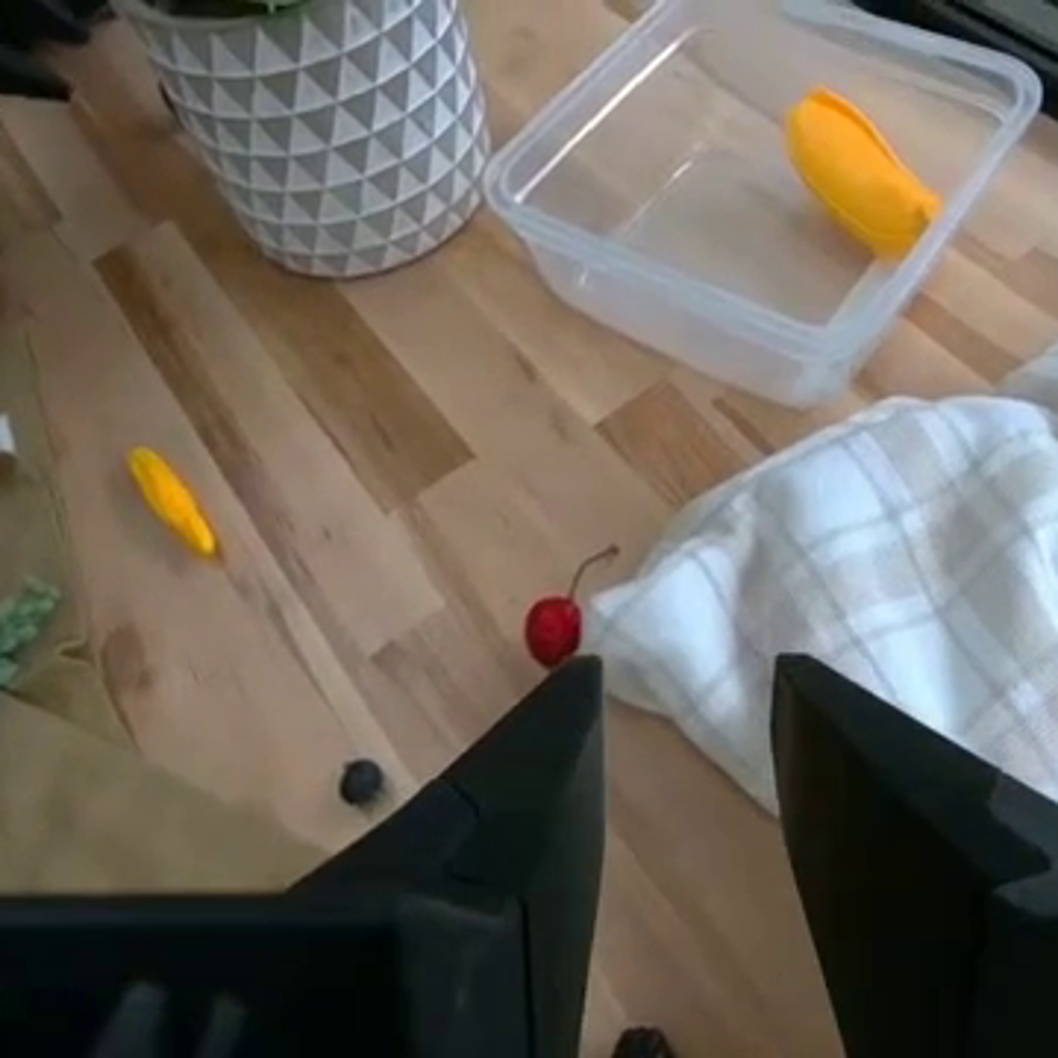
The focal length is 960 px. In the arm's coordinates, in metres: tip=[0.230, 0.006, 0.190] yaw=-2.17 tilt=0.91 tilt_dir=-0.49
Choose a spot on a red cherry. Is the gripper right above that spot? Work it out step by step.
Red cherry: pixel (553, 624)
Going straight down, the gripper lands at: (742, 951)
Error right in the image ≈ -0.055 m
Error up in the image ≈ 0.100 m
Image right, in the arm's axes = (cos(yaw), sin(yaw)) = (cos(-2.17), sin(-2.17)) = (-0.564, -0.826)
Image up, in the arm's axes = (-sin(yaw), cos(yaw)) = (0.826, -0.564)
Move = error right × image right + error up × image up = -0.055 × (-0.564, -0.826) + 0.100 × (0.826, -0.564) = (0.114, -0.011) m
New position = tip + move = (0.230, 0.006) + (0.114, -0.011) = (0.344, -0.005) m
Distance to move = √(0.114² + (-0.011)²) = 0.115 m
Lined up (within 0.02 m)? 0.115 ≥ 0.02, so no
